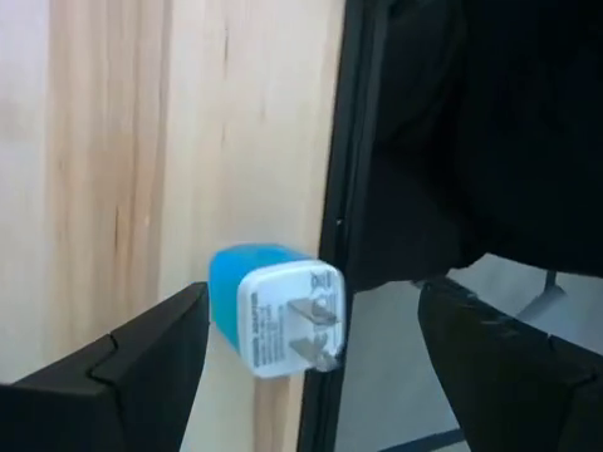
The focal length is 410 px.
**In tool terms, how much left/right and up/down until the tool tip points at the blue-and-white plug near (274, 312), in centimeters?**
left: 1.2 centimetres and down: 1.0 centimetres

**Depth estimate for the blue-and-white plug near (274, 312), please. Give it in centimeters.**
12.4 centimetres

